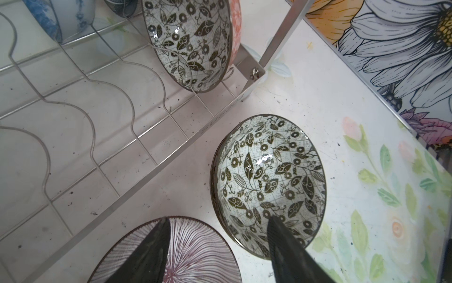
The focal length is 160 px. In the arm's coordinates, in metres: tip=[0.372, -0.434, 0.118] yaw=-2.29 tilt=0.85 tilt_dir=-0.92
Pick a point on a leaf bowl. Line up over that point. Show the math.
Leaf bowl: pixel (269, 176)
Spot straight below the gripper: (207, 220)
Gap right in the picture: about 0.081 m
Gap up in the picture: about 0.040 m
Picture right, in the arm's axes = (cos(yaw), sin(yaw)) = (cos(-2.29), sin(-2.29)) = (-0.659, -0.752)
Picture up, in the arm's axes = (-sin(yaw), cos(yaw)) = (0.752, -0.659)
Move = gap right * picture right + gap up * picture up = 0.081 * (-0.659, -0.752) + 0.040 * (0.752, -0.659) = (-0.023, -0.087) m
Goal = tip + move = (0.372, -0.434) + (-0.023, -0.087) = (0.349, -0.521) m
Length of the move = sqrt((-0.023)^2 + (-0.087)^2) = 0.090 m
Lined up already (within 0.02 m)? 0.090 >= 0.02, so no
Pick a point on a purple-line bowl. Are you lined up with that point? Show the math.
Purple-line bowl: pixel (200, 250)
Spot straight below the gripper: (207, 220)
Gap right in the picture: about -0.001 m
Gap up in the picture: about -0.026 m
Picture right, in the arm's axes = (cos(yaw), sin(yaw)) = (cos(-2.29), sin(-2.29)) = (-0.659, -0.752)
Picture up, in the arm's axes = (-sin(yaw), cos(yaw)) = (0.752, -0.659)
Move = gap right * picture right + gap up * picture up = -0.001 * (-0.659, -0.752) + (-0.026) * (0.752, -0.659) = (-0.019, 0.018) m
Goal = tip + move = (0.372, -0.434) + (-0.019, 0.018) = (0.353, -0.416) m
Length of the move = sqrt((-0.019)^2 + 0.018^2) = 0.026 m
Lined up (within 0.02 m)? 0.026 >= 0.02, so no
